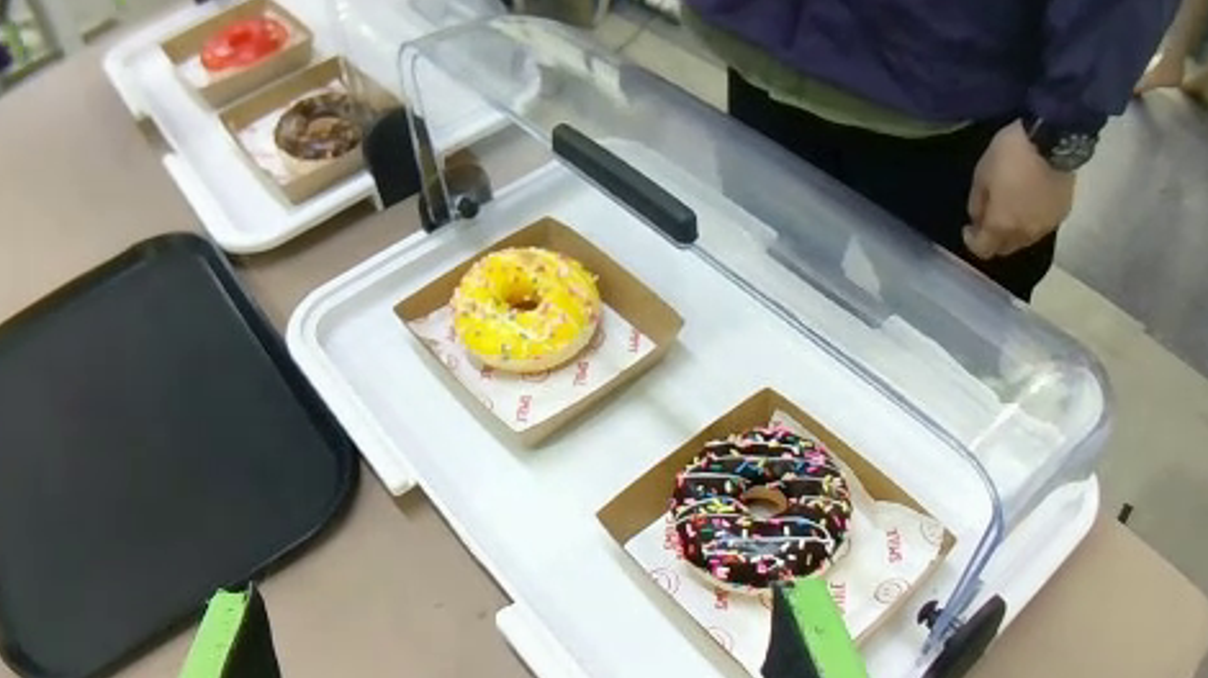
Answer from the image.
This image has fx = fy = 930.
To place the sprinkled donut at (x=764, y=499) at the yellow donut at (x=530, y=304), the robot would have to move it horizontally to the left in the image.
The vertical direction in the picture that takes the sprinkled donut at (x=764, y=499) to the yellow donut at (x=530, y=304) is up.
